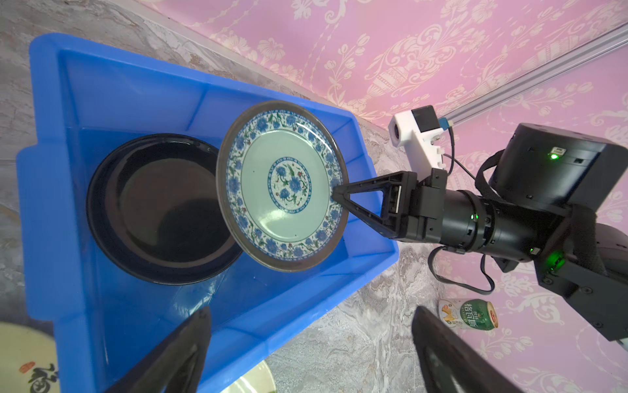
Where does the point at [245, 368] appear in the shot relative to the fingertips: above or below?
below
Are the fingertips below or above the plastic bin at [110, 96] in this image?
below
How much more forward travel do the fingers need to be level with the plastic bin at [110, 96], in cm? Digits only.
14
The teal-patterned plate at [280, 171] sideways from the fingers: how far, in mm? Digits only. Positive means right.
-29
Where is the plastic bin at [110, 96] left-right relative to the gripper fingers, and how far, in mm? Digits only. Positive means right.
-171
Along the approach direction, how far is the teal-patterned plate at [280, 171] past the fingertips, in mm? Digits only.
147
